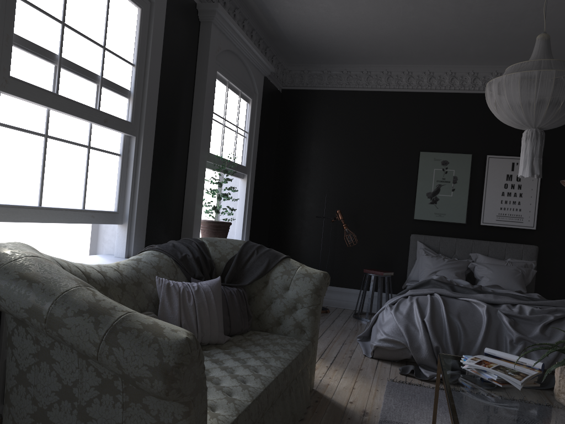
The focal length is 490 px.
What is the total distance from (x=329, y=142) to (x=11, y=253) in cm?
657

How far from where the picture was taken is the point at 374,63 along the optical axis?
7.69 meters

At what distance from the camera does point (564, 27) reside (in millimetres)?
5787

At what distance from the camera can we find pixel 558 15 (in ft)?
18.1

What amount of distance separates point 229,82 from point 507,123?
319 cm

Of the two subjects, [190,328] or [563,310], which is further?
[563,310]

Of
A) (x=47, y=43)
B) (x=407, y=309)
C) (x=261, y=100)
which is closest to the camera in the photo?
(x=47, y=43)

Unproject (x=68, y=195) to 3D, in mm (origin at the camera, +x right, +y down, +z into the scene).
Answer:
(-1475, -180, 3375)

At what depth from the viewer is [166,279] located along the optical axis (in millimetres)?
3257

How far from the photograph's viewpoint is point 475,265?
6943 mm

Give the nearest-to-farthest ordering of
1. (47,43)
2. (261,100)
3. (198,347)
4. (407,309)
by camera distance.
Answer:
(198,347), (47,43), (407,309), (261,100)

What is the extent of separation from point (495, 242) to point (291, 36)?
4197 mm

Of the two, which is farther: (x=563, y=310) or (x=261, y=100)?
(x=261, y=100)

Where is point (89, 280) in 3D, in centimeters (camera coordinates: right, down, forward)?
(-105, 32, 268)

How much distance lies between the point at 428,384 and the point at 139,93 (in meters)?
3.52

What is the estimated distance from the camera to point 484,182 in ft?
24.1

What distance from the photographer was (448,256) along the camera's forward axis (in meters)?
7.34

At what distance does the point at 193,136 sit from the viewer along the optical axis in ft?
16.8

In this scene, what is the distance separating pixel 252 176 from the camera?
6759 millimetres

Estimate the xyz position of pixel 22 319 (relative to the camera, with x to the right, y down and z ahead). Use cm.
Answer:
(-90, 34, 169)

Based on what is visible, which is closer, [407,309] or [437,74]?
[407,309]

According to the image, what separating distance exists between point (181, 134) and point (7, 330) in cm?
321

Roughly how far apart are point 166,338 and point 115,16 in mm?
2896
